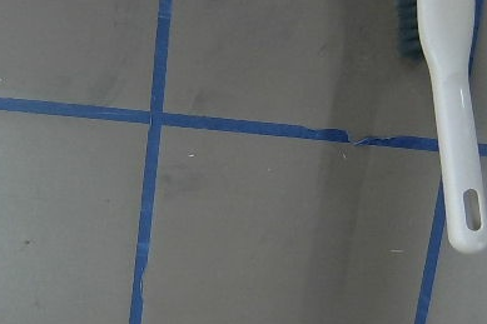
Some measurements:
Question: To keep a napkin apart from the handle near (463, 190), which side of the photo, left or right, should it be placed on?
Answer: left

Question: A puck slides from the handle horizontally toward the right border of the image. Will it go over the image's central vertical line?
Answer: no

